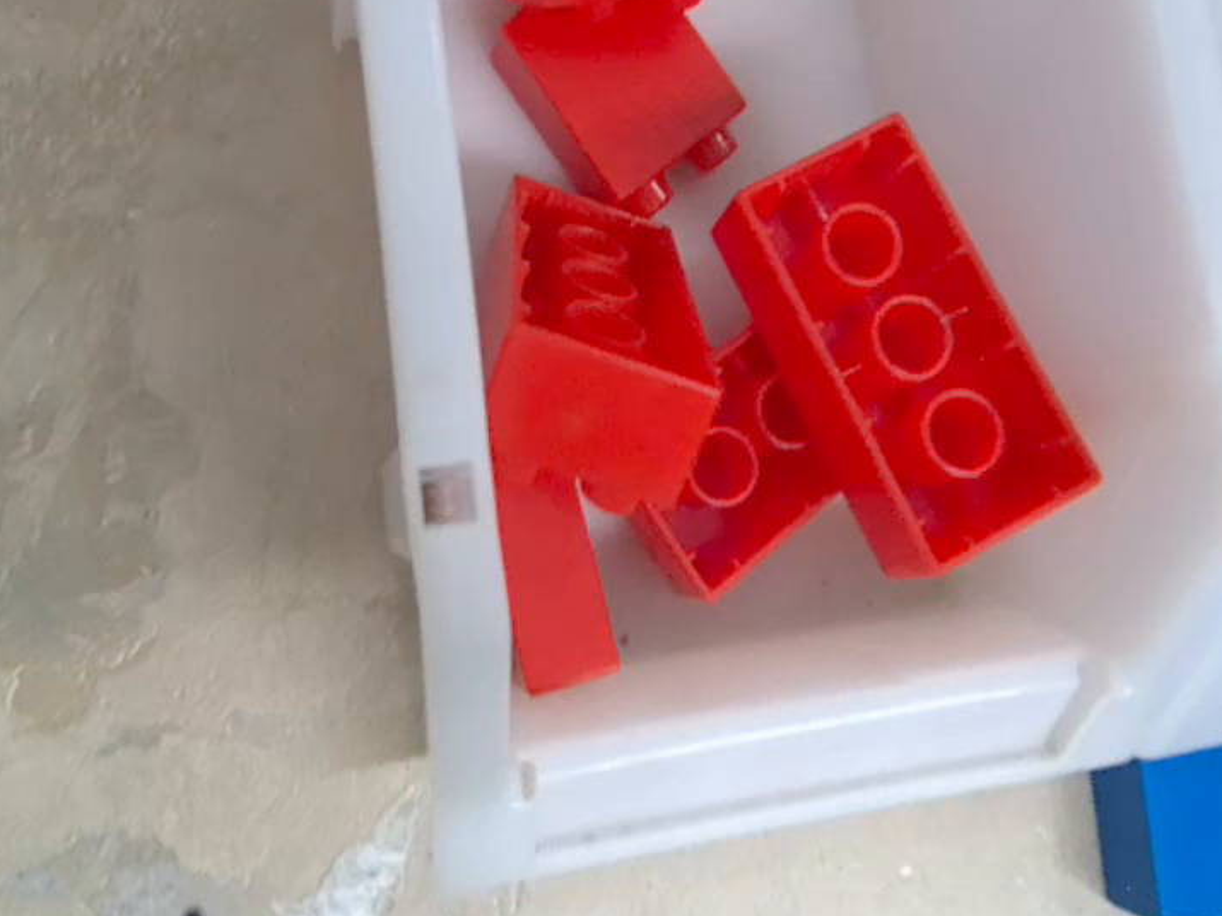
As the camera sees it, on which side, right or left, is the blue brick at (1195, 819) free to be touched without a sideways swipe also catching the red lego at (944, 434)?

Right.

Which horizontal direction in the camera image points from the blue brick at (1195, 819) toward the red oblong plastic brick at (602, 383): left or right?

Left.

To reach the red lego at (944, 434) starting at the red oblong plastic brick at (602, 383), which would be the wrong way to move in the image, left or right?

Left.

